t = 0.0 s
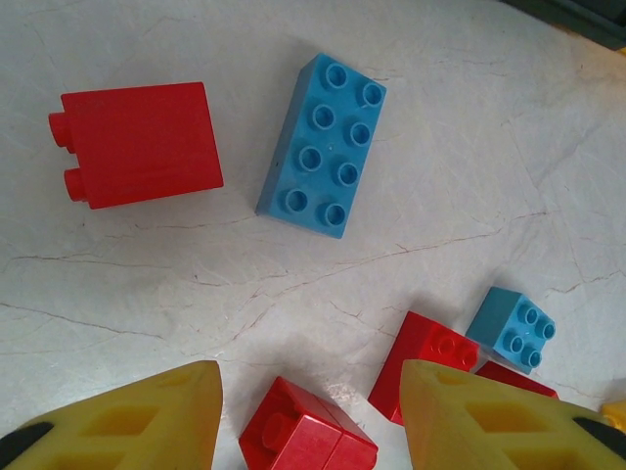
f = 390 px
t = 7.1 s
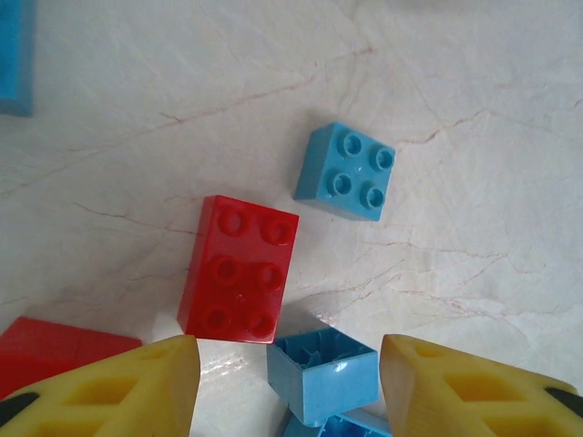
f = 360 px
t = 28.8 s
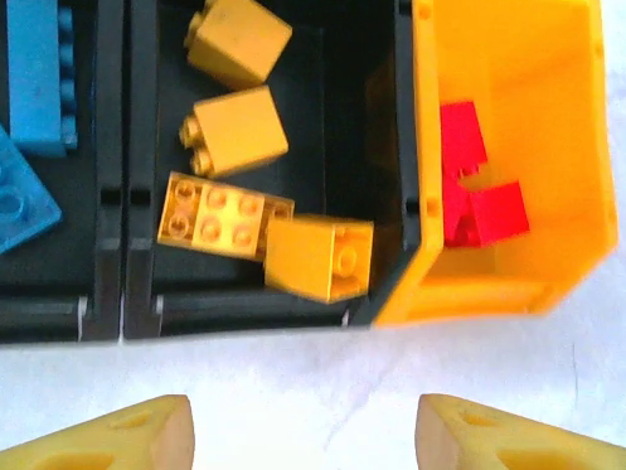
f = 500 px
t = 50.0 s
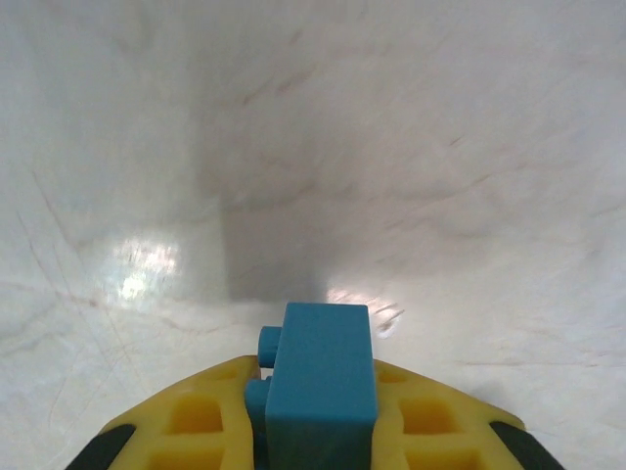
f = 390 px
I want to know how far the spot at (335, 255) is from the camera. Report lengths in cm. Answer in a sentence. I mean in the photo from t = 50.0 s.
Relative to the camera, the spot at (335, 255) sits at a depth of 11.3 centimeters.

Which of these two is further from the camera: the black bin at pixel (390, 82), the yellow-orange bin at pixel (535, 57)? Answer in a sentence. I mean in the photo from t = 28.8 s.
Of the black bin at pixel (390, 82) and the yellow-orange bin at pixel (535, 57), the one sitting further away is the yellow-orange bin.

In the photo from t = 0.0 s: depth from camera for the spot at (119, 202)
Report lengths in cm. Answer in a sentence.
The camera is separated from the spot at (119, 202) by 10.9 centimeters.

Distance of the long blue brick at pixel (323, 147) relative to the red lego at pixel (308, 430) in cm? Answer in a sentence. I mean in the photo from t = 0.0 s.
The long blue brick at pixel (323, 147) lies at a distance from the red lego at pixel (308, 430) of about 10.3 centimeters.

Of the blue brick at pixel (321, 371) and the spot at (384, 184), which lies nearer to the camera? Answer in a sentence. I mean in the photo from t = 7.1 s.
The nearer to the camera, of the blue brick at pixel (321, 371) and the spot at (384, 184), is the blue brick at pixel (321, 371).

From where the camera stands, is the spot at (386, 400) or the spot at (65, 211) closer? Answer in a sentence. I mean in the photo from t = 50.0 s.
For the spot at (386, 400) versus the spot at (65, 211), closer to the camera is the spot at (386, 400).

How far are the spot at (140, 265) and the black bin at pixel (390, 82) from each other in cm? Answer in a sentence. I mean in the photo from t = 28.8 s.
The spot at (140, 265) and the black bin at pixel (390, 82) sit about 13.3 centimeters from each other.

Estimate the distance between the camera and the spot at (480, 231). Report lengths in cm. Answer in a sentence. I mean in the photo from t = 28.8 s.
The photo places the spot at (480, 231) at a depth of 28.2 centimeters.

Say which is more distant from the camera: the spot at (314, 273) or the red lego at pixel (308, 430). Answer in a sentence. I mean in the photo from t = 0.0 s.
Of the spot at (314, 273) and the red lego at pixel (308, 430), the more remote from the camera is the spot at (314, 273).

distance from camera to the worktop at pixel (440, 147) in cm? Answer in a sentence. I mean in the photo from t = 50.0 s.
Seen from the camera, the worktop at pixel (440, 147) lies at a depth of 10.5 centimeters.

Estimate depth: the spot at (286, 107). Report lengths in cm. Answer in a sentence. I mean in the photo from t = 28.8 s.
The spot at (286, 107) appears at a camera distance of 27.7 centimeters.

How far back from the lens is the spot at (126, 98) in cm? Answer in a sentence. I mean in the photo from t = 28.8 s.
As far as I can tell, the spot at (126, 98) is 17.5 centimeters from the camera.

